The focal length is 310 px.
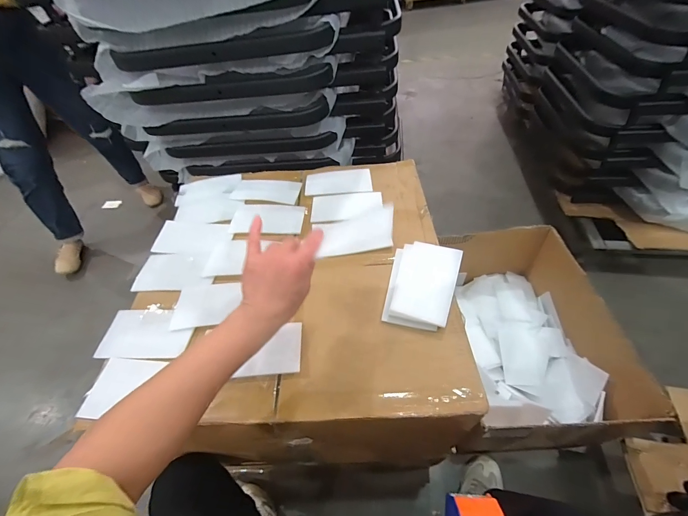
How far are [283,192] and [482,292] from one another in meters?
0.696

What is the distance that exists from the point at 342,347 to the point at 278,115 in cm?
70.4

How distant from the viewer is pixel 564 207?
1.170 meters

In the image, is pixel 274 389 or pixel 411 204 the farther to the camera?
pixel 411 204

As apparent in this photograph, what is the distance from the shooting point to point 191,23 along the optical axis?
699 millimetres

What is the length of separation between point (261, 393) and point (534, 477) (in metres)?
0.756

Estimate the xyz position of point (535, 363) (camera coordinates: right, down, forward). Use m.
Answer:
(0.516, 0.283, 0.840)

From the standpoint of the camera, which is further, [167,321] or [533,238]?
[533,238]

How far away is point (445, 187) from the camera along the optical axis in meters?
1.560

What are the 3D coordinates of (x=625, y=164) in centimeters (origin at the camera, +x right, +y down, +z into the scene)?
(98.0, -32.6, 108.3)

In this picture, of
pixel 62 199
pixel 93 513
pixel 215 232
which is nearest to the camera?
pixel 93 513

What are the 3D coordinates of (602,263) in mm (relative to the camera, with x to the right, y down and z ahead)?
(947, 21, 1140)

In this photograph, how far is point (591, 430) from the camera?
2.025 ft

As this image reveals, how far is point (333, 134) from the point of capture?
895mm

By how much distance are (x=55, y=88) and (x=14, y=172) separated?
0.354m

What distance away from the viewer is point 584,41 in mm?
1261

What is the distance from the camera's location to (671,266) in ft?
3.722

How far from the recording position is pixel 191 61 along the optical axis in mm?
756

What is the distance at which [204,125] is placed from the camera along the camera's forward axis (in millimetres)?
890

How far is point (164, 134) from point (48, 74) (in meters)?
0.800

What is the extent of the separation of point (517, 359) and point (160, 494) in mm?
844

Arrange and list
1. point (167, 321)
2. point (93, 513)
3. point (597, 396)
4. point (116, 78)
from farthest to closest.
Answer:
1. point (116, 78)
2. point (597, 396)
3. point (167, 321)
4. point (93, 513)

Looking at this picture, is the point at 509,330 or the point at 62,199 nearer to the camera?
the point at 509,330
